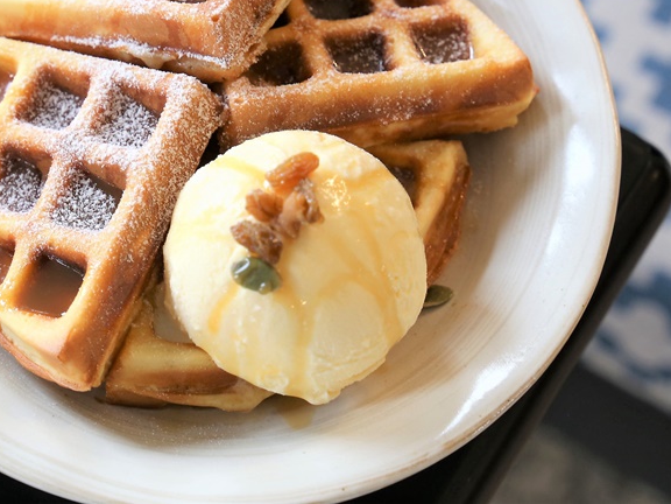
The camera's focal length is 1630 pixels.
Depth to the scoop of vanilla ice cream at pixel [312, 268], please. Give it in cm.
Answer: 35.9 centimetres
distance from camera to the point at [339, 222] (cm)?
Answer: 36.3 centimetres
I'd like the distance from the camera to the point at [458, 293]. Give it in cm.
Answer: 39.6 centimetres
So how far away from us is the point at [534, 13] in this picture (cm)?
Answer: 42.1 centimetres
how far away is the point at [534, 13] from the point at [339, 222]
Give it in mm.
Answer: 94 millimetres
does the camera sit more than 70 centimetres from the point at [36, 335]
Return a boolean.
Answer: false
